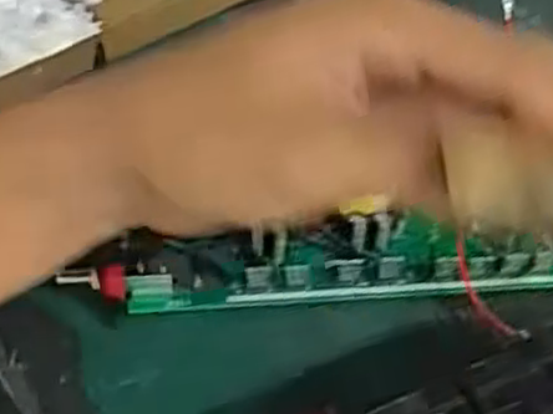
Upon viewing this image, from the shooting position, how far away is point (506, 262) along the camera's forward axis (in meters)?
0.423

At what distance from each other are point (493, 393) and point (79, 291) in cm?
18.5

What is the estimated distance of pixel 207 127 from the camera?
222mm

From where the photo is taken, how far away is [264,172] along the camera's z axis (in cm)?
22.8

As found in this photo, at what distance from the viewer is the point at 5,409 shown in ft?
3.876

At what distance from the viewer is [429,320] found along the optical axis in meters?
0.415

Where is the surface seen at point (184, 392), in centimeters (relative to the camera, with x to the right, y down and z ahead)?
(-3.9, 7.9, 38.9)

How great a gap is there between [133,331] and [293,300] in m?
0.073

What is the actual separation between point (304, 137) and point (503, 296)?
23.8 centimetres

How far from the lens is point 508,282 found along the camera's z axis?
429mm

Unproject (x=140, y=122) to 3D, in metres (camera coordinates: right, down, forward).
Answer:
(-0.035, -0.022, 0.231)

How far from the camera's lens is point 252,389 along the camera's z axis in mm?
392

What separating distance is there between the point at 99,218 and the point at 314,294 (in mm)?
169

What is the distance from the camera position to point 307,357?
403 mm

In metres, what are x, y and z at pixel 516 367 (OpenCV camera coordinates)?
(0.083, 0.056, 0.339)

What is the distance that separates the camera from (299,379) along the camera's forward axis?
39.6cm

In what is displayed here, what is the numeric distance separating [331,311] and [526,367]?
0.100 m
